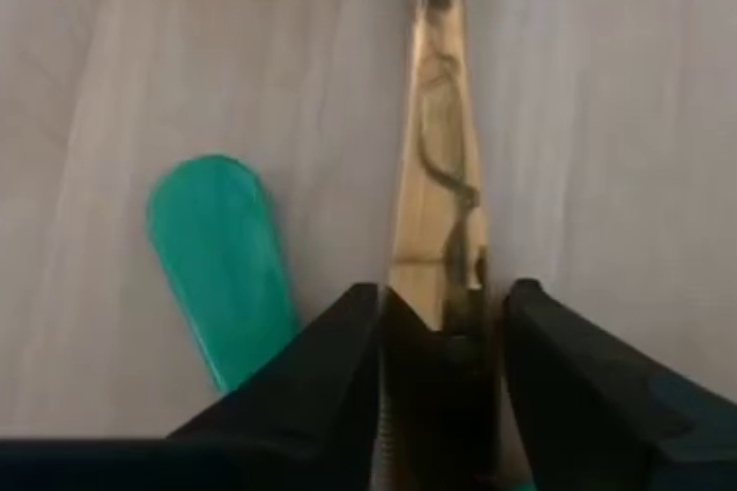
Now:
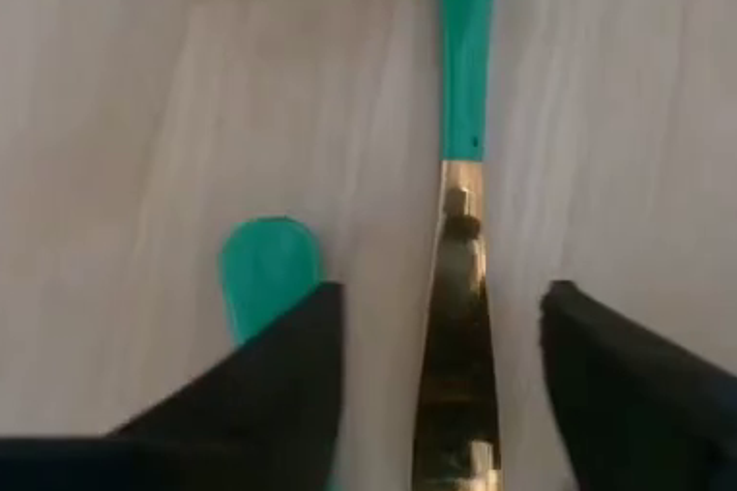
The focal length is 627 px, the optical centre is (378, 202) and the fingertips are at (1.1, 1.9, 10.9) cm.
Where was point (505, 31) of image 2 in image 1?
out of view
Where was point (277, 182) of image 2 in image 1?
[221, 124]
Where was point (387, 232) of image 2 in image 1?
[355, 173]
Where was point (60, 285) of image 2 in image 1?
out of view
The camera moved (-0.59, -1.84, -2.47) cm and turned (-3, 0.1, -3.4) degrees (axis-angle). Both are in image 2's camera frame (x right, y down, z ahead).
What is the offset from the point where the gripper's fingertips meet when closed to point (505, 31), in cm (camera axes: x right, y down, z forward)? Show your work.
In image 1: out of view, so can't triangulate
Depth: about 14.5 cm
Right of the camera = (x - centre x) * depth / focal length = (505 - 378) * 14.5 / 627 = 2.9 cm
Down from the camera = (y - centre y) * depth / focal length = (31 - 202) * 14.5 / 627 = -4.0 cm
Offset = (right, down, depth) - fingertips = (2.9, -4.0, 14.5) - (1.1, 1.9, 10.9) = (1.8, -5.9, 3.6) cm
Would the fingertips close on that exact spot? no
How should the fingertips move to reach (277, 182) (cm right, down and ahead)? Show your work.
In image 1: (221, 124)
Lens distortion: small
Corrected for the turn = (221, 124) rotated by (3, -0.1, 3.4) degrees = (224, 81)
Parallax in y = 81 - 182 = -101 px
Pixels from centre = 81 - 202 = -121 px
Depth = (focal length * move down - pixels from centre * move ahead) / parallax = (627 * (-1.84) - (-121) * (-2.47)) / (-101) = (-1153.68 - 298.87) / (-101) = -1452.55 / (-101) = 14.4 cm
Right of the camera = (x - centre x) * depth / focal length = (277 - 378) * 14.4 / 627 = -2.3 cm
Down from the camera = (y - centre y) * depth / focal length = (182 - 202) * 14.4 / 627 = -0.5 cm
Offset = (right, down, depth) - fingertips = (-2.3, -0.5, 14.4) - (1.1, 1.9, 10.9) = (-3.4, -2.4, 3.5) cm
Would the fingertips close on that exact spot? no
